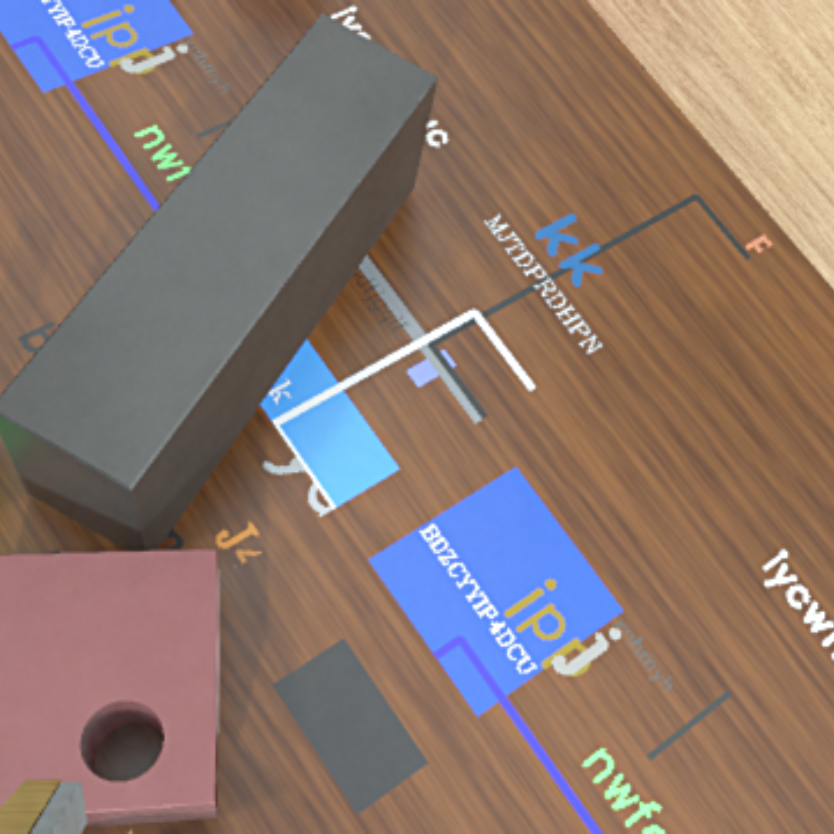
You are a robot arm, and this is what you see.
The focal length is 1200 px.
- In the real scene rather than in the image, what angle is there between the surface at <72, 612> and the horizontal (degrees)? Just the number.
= 0
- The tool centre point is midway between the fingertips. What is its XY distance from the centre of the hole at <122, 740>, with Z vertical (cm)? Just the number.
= 9
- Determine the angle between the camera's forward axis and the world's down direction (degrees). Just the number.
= 25
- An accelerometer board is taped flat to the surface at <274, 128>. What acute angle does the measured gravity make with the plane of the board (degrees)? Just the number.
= 90
